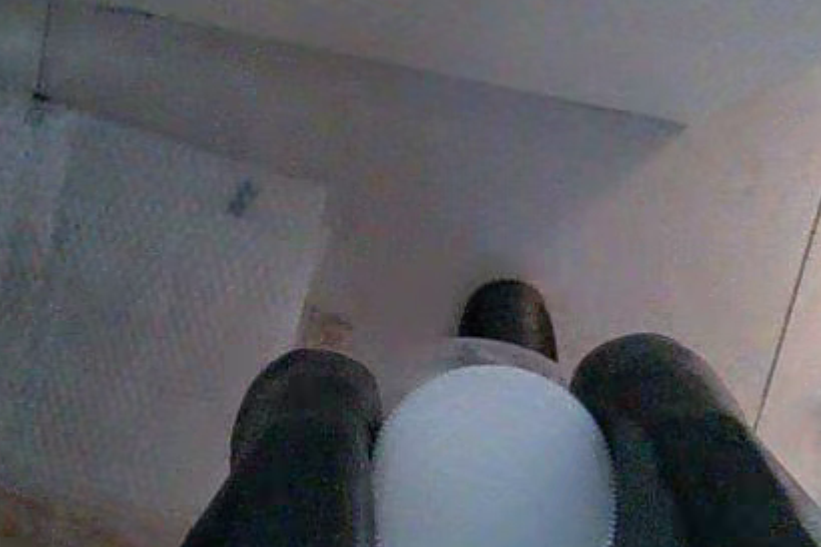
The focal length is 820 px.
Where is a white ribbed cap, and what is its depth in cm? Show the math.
Position in the image: (493, 473)
Edge pixels: (377, 496), (613, 496)
Size in the image = 613 - 377 = 236 px
Physical size: about 2.5 cm
Depth = focal length * physical size / size in the image = 820 * 2.5 / 236 = 8.7 cm
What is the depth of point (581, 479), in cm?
8.7
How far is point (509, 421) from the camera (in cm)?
9.0
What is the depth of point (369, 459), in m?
0.090
